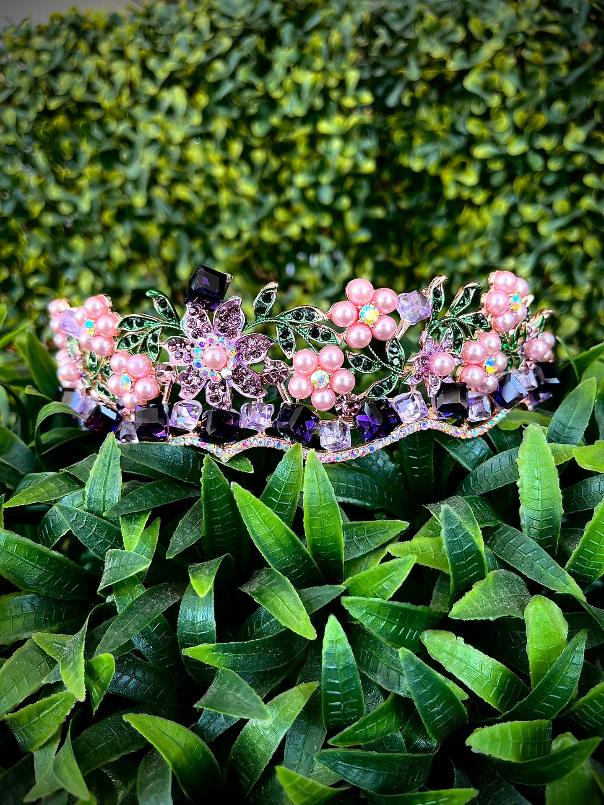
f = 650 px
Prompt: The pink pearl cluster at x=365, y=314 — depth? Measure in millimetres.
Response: Around 206 mm

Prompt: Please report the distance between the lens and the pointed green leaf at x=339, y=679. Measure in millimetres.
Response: Around 149 mm

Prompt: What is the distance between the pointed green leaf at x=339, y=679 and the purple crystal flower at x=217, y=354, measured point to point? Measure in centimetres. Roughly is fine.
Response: Around 10 cm

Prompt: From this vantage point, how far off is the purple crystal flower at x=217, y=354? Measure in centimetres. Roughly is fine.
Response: Around 21 cm

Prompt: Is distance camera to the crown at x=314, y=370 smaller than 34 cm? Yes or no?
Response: Yes

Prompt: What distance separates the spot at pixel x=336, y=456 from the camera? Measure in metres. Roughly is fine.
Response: Around 0.21 m

